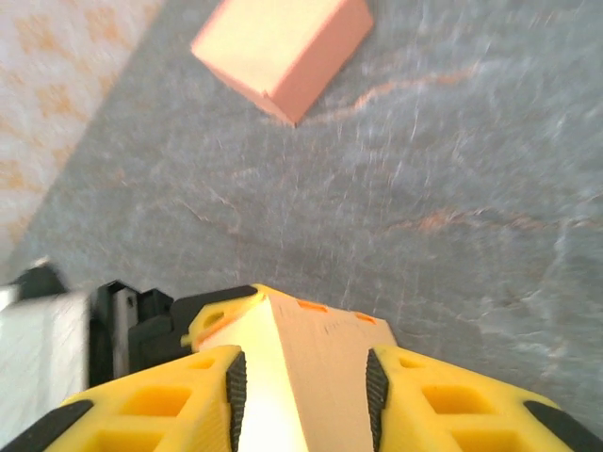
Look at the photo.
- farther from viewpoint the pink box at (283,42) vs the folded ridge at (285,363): the pink box
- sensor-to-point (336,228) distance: 25 cm
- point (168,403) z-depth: 7 cm
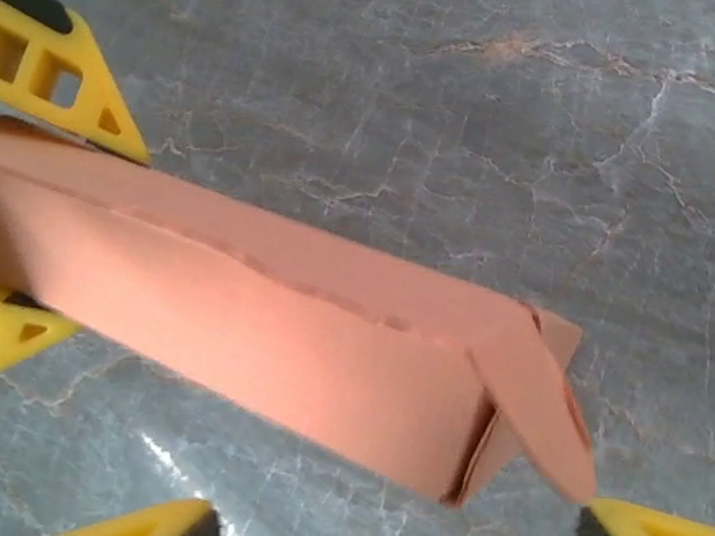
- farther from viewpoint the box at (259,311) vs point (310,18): point (310,18)
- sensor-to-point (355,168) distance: 26 cm
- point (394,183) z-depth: 25 cm
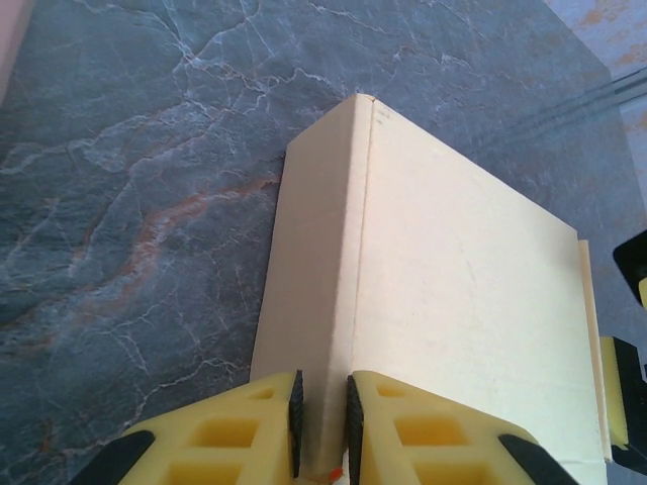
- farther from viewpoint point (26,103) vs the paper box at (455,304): the paper box at (455,304)
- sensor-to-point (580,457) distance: 16 cm
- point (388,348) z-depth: 10 cm
